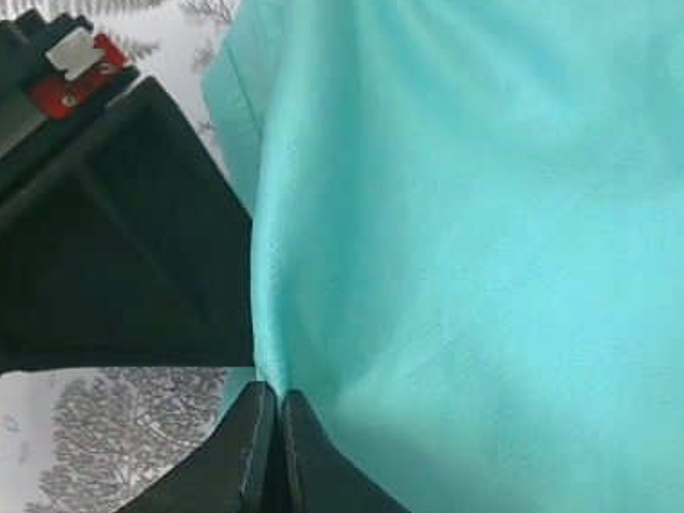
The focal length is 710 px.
[request] Work out how far the surface at (311, 83) is from the camera's viewpoint. Report lengths in millimeters. Return JSON.
[reply] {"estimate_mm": 177}
[request] How far off is the surface at (399, 284) from whoever took this picture (millimeters)? Return JSON.
[reply] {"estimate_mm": 183}
[request] camera to the surface at (551, 4) distance pls
Report lengths in millimeters. Return JSON.
[reply] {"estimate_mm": 191}
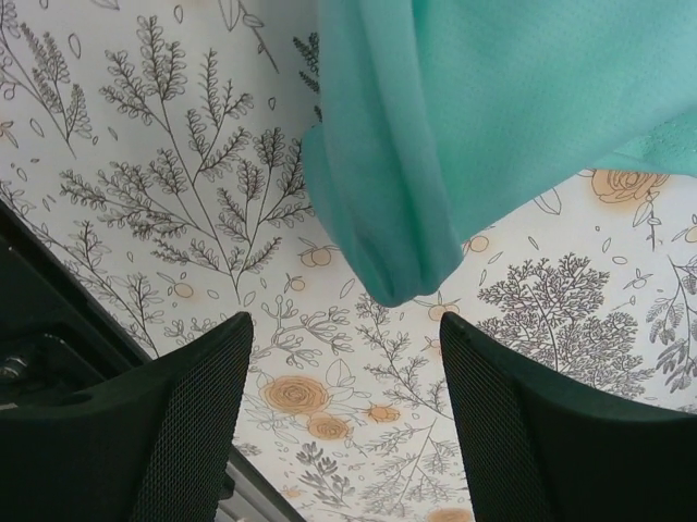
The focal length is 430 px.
[request] Work out how far the surface at (399, 49) is from the camera's viewpoint. Report lengths in millimeters. Return JSON.
[reply] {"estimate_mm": 81}
[request] How far off is the surface at (481, 436) from whoever took this picture (millimeters)? Return JSON.
[reply] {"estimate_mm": 100}
[request] camera to the surface at (315, 70) distance pls
Report lengths in millimeters. Return JSON.
[reply] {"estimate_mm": 140}
